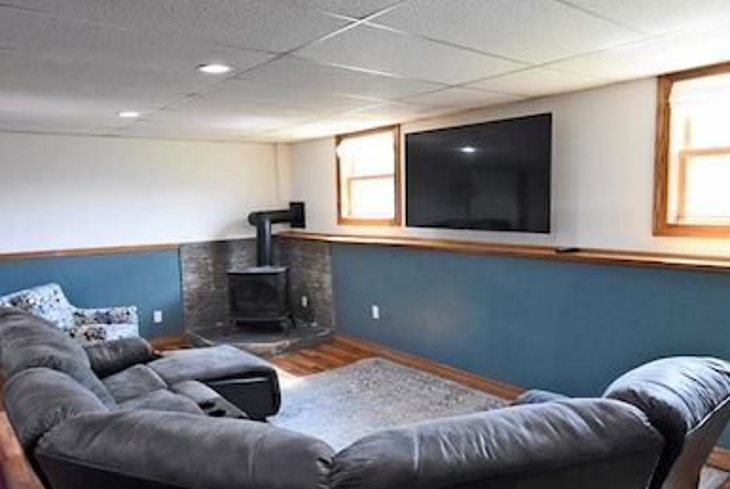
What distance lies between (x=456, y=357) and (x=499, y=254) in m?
0.99

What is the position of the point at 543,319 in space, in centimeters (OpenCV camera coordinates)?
(125, 52, 368)

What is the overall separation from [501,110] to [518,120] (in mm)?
338

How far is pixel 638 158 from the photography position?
126 inches

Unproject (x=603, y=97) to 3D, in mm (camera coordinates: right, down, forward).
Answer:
(1540, -944, 3348)

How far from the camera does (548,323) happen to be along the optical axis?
3.65m

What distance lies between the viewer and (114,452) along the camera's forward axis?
4.18 ft

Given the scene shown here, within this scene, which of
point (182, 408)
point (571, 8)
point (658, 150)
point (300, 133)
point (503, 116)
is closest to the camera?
point (571, 8)

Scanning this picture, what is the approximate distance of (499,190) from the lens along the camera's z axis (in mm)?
3871

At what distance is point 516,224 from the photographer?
376 cm

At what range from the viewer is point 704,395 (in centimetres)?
147

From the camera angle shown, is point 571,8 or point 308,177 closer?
point 571,8

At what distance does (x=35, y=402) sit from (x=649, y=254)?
312 centimetres

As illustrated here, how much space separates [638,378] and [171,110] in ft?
11.7

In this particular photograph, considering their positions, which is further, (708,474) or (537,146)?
(537,146)

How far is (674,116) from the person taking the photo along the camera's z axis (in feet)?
9.96

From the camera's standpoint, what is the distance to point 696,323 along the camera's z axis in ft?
9.46

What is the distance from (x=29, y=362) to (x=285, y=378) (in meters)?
2.62

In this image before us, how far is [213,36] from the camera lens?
2.24 meters

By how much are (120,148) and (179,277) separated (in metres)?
1.43

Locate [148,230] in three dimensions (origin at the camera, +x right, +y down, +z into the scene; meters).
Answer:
(-2.21, -0.15, 5.64)

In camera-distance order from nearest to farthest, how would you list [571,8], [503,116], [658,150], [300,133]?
[571,8], [658,150], [503,116], [300,133]

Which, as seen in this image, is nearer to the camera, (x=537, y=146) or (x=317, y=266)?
(x=537, y=146)
